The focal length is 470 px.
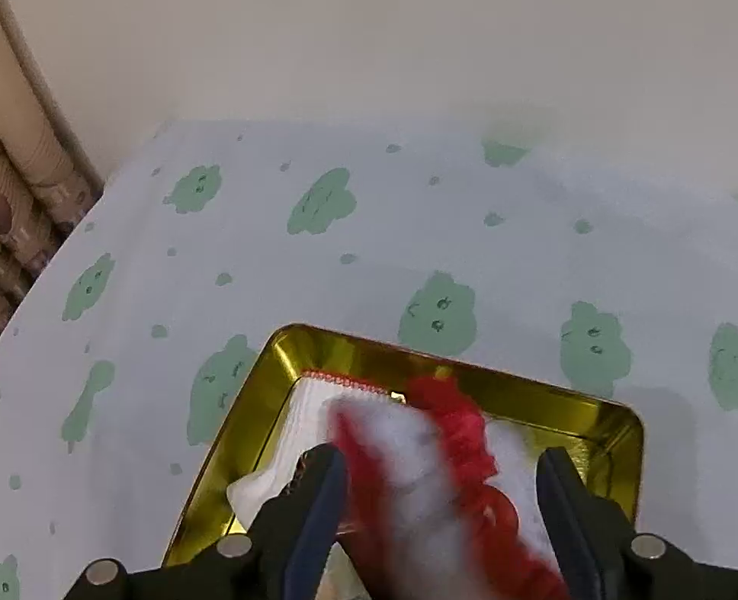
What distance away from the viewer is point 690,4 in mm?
194

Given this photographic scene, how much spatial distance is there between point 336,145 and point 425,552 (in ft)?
1.088

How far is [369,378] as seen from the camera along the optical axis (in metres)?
0.226

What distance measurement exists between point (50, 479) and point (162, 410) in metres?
0.100

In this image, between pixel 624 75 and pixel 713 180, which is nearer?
pixel 624 75

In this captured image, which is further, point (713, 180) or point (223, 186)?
point (223, 186)

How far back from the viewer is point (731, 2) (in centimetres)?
17.6

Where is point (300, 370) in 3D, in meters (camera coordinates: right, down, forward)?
(-0.035, 0.035, 0.232)

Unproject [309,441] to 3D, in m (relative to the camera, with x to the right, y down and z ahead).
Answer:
(-0.026, 0.058, 0.190)

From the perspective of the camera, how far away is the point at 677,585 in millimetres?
52

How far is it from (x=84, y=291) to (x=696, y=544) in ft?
1.474

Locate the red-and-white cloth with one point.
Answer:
(449, 513)

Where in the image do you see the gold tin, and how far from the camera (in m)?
[617, 425], 0.181 m

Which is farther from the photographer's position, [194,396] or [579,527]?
[194,396]

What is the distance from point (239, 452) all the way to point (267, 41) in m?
0.322

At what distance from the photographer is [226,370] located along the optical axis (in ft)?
0.892

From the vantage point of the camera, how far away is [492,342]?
0.256 meters

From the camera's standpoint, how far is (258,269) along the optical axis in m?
0.315

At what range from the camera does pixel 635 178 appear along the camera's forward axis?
1.016 ft
